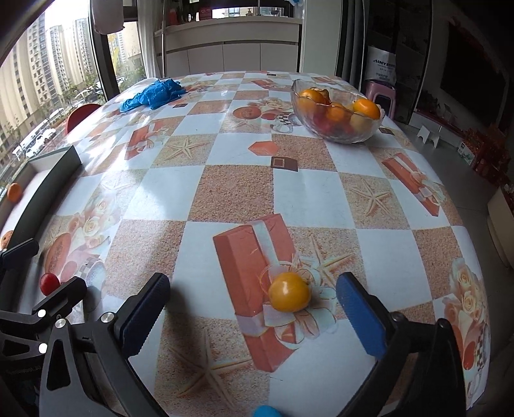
the yellow-orange tomato at (290, 292) breadth: 2.2 cm
the yellow-orange tomato at (290, 292) camera distance: 9.1 cm
